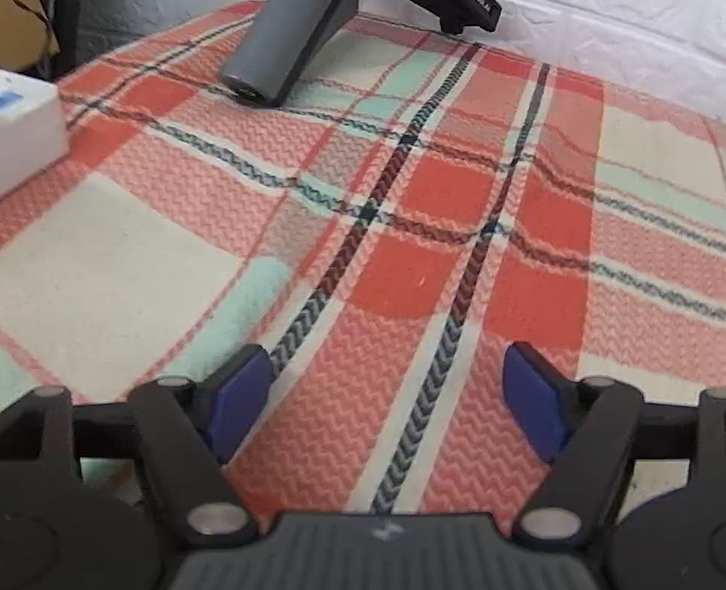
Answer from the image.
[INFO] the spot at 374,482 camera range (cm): 12.9
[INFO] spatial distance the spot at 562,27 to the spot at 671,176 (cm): 16.7
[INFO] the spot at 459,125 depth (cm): 25.2
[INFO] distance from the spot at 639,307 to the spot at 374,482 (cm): 10.8
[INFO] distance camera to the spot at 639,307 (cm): 17.5
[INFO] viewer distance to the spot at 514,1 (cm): 35.2
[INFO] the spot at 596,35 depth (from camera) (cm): 34.3
